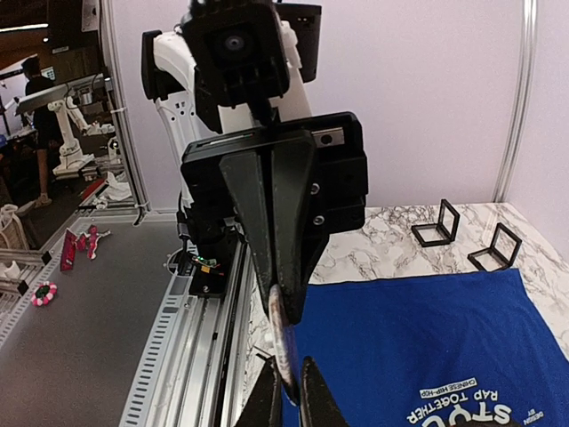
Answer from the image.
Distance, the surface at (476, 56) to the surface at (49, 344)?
110.0cm
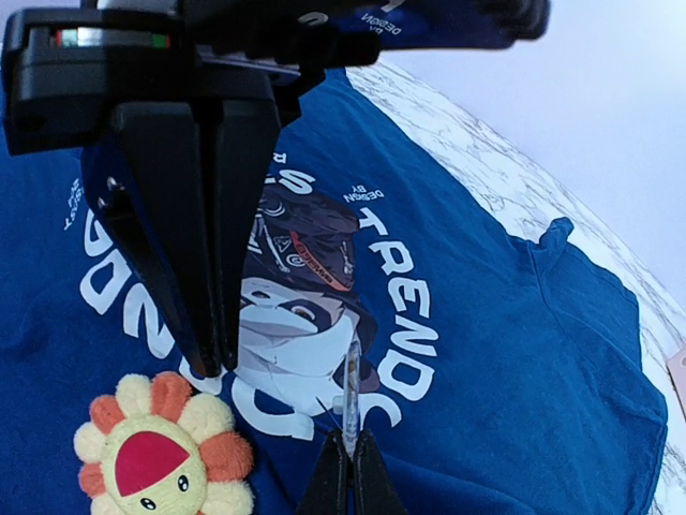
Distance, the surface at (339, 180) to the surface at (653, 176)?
45.5cm
